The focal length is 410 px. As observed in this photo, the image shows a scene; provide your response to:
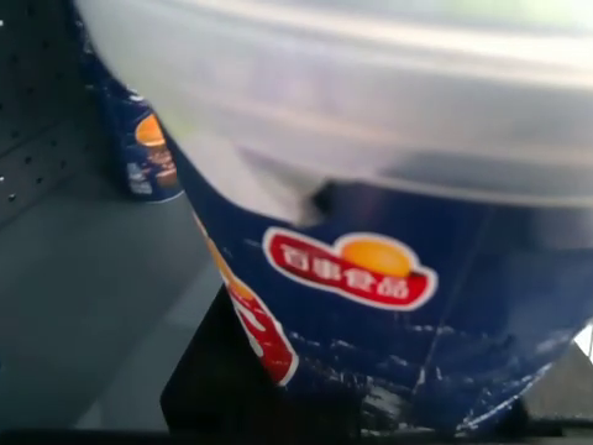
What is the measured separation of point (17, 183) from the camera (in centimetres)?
34.9

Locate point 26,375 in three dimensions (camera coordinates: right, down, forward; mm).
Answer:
(-179, 102, 286)

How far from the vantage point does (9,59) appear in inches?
11.87

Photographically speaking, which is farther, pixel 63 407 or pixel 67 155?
pixel 67 155

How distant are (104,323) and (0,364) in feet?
0.210

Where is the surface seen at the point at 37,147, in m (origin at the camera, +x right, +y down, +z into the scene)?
(-0.209, -0.061, 0.352)

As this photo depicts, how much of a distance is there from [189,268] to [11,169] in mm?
156

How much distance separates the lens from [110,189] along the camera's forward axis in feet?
1.282

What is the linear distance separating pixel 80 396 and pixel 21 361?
4.9 cm

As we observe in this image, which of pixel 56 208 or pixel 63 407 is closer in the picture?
pixel 63 407

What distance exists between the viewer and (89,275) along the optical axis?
1.100 feet

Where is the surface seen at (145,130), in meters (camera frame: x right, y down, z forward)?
(-0.115, -0.070, 0.324)

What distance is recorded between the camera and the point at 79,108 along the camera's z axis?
0.369m

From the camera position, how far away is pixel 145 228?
1.207ft

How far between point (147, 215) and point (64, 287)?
3.41 inches

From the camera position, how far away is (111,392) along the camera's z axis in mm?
284

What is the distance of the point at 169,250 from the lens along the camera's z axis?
35.7cm

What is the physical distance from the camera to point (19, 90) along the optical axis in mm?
318

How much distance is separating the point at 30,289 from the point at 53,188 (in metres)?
0.100

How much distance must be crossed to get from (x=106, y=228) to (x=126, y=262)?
41 mm
